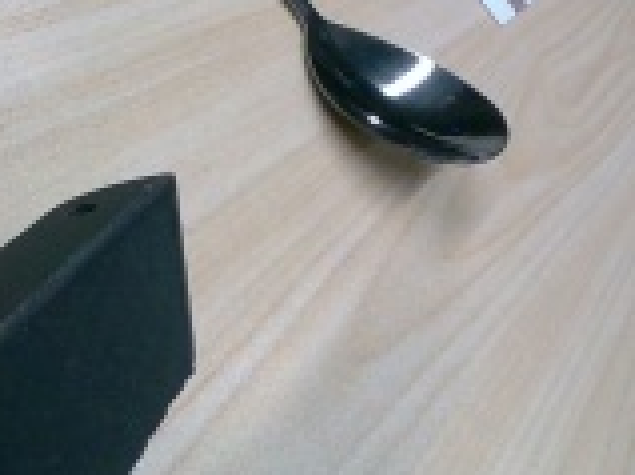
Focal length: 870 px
> What's the depth of the spot at (597, 213) in this frame in millimeters? No need to be exact.
It's roughly 237 mm from the lens.
> Can you tell if the spot at (565, 129) is more than 200 mm away from the camera? Answer yes or no.
Yes.
> When you look at this photo, can you tell me which of the two, the spot at (521, 285) or the spot at (241, 373), is positioned farther away from the camera that took it?
Farther: the spot at (521, 285)
> Looking at this photo, would you say the spot at (513, 25) is nearer to the camera than the spot at (353, 289)? Answer yes or no.
No.
